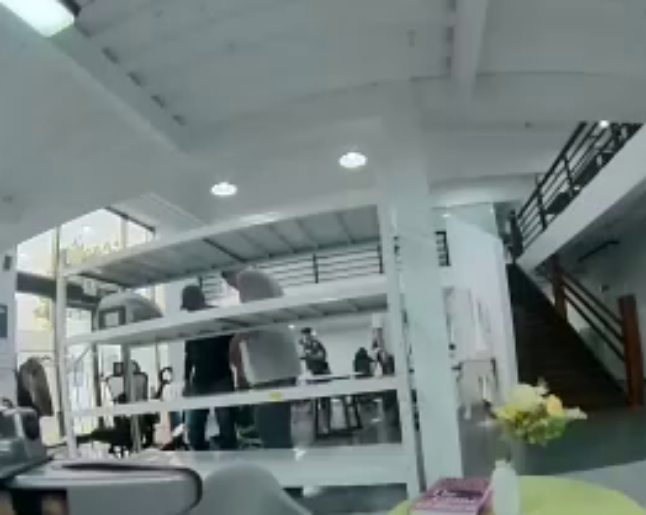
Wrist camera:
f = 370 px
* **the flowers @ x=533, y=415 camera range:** 65 cm
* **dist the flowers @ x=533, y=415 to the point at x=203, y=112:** 272 cm
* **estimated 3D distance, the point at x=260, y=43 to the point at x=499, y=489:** 240 cm
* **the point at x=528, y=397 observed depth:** 67 cm
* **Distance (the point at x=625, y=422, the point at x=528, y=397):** 308 cm
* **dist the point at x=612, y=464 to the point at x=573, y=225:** 387 cm
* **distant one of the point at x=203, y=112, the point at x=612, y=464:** The point at x=203, y=112
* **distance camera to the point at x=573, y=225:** 460 cm
